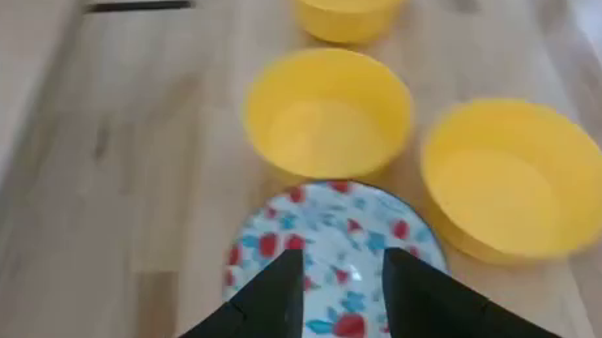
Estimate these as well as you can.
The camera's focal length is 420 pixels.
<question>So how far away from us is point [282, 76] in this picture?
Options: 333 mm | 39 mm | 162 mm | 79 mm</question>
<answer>333 mm</answer>
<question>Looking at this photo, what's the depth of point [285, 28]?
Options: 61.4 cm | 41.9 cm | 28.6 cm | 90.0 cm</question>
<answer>41.9 cm</answer>
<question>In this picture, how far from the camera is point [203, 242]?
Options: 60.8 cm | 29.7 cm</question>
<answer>29.7 cm</answer>
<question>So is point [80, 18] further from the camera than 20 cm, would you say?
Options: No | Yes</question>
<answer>Yes</answer>
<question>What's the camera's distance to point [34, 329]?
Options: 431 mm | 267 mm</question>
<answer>267 mm</answer>
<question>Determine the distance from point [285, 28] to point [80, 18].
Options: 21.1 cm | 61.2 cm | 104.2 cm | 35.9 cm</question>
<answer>21.1 cm</answer>
